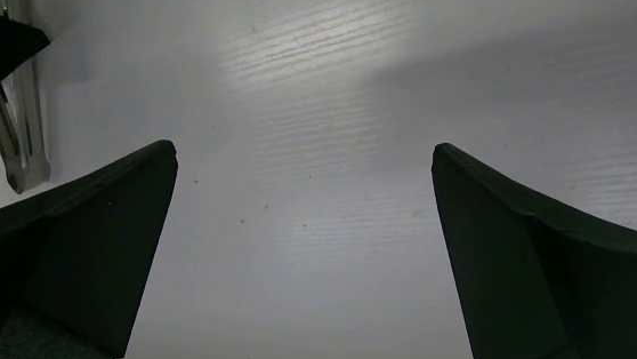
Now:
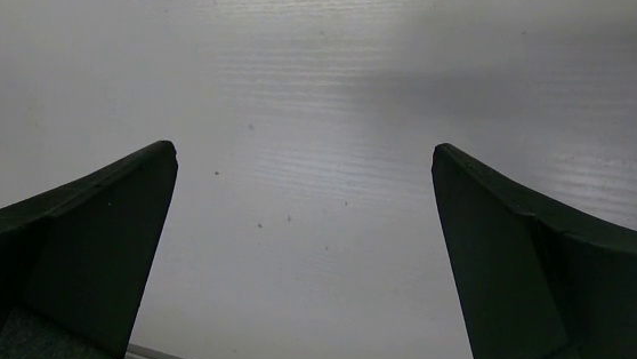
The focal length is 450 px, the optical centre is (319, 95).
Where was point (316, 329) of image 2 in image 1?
[316, 313]
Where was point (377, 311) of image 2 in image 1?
[363, 276]
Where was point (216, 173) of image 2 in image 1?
[194, 181]
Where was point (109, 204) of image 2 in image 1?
on the gripper
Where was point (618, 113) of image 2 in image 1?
[503, 23]
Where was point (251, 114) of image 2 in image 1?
[212, 117]
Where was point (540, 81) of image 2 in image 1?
[433, 15]
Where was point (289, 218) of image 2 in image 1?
[265, 206]
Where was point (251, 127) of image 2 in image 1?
[214, 128]
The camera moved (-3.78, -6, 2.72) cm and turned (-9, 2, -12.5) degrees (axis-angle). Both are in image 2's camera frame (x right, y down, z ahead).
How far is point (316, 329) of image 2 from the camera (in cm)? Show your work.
In image 1: (316, 313)
Lens distortion: small
Without the rotation = (316, 313) rotated by (9, -2, 12.5) degrees = (264, 225)
Parallax in y = 225 - 329 = -104 px
Pixels from centre = 225 - 95 = 130 px
Depth = (focal length * move down - pixels from centre * move ahead) / parallax = (450 * (-6) - 130 * 2.72) / (-104) = (-2700 - 353.6) / (-104) = -3053.6 / (-104) = 29.4 cm
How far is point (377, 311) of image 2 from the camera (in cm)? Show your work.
In image 1: (363, 276)
Lens distortion: small
Without the rotation = (363, 276) rotated by (9, -2, 12.5) degrees = (315, 202)
Parallax in y = 202 - 311 = -109 px
Pixels from centre = 202 - 95 = 107 px
Depth = (focal length * move down - pixels from centre * move ahead) / parallax = (450 * (-6) - 107 * 2.72) / (-109) = (-2700 - 291.04) / (-109) = -2991.04 / (-109) = 27.4 cm
